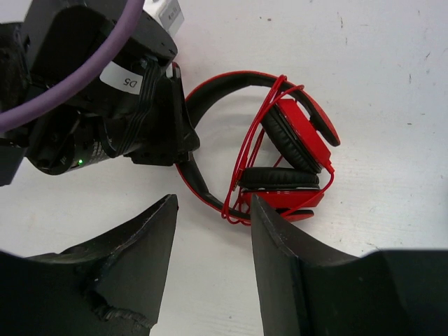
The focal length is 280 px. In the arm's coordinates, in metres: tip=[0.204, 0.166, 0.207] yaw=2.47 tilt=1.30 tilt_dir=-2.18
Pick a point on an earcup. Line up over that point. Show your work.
Earcup: pixel (255, 178)
Spot straight below the gripper: (255, 249)
Gap right in the image: about 0.013 m
Gap up in the image: about 0.058 m
Image right, in the arm's axes = (cos(yaw), sin(yaw)) = (cos(2.47), sin(2.47)) = (-0.783, 0.622)
Image up, in the arm's axes = (-sin(yaw), cos(yaw)) = (-0.622, -0.783)
Move = gap right * image right + gap up * image up = 0.013 * (-0.783, 0.622) + 0.058 * (-0.622, -0.783) = (-0.046, -0.037) m
New position = tip + move = (0.204, 0.166) + (-0.046, -0.037) = (0.158, 0.129) m
Length of the move = sqrt((-0.046)^2 + (-0.037)^2) = 0.059 m
Lined up before the move (within 0.02 m)? 0.059 >= 0.02, so no
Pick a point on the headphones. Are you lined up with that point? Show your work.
Headphones: pixel (291, 189)
Spot straight below the gripper: (255, 249)
Gap right in the image: about 0.046 m
Gap up in the image: about 0.047 m
Image right, in the arm's axes = (cos(yaw), sin(yaw)) = (cos(2.47), sin(2.47)) = (-0.783, 0.622)
Image up, in the arm's axes = (-sin(yaw), cos(yaw)) = (-0.622, -0.783)
Move = gap right * image right + gap up * image up = 0.046 * (-0.783, 0.622) + 0.047 * (-0.622, -0.783) = (-0.065, -0.008) m
New position = tip + move = (0.204, 0.166) + (-0.065, -0.008) = (0.139, 0.158) m
Length of the move = sqrt((-0.065)^2 + (-0.008)^2) = 0.065 m
Lined up (within 0.02 m)? 0.065 >= 0.02, so no
